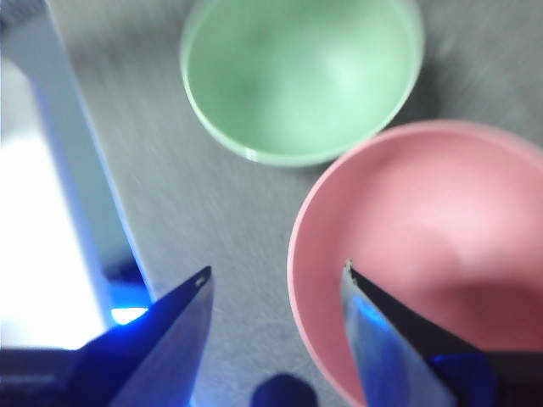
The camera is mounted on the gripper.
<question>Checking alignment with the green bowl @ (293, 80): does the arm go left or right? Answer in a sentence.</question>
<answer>To bring the tool in line with the green bowl @ (293, 80), nudge it right.</answer>
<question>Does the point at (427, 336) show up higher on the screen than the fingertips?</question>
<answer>No.</answer>
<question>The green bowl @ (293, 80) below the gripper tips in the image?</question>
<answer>No.</answer>
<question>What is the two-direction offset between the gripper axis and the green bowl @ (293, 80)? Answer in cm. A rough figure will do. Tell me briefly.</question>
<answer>Move the gripper 1 cm right and 5 cm up.</answer>
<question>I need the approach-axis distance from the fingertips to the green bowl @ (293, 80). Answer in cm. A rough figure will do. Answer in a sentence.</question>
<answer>The forward distance from the fingertips along the gripper's axis to the green bowl @ (293, 80) is 19 cm.</answer>
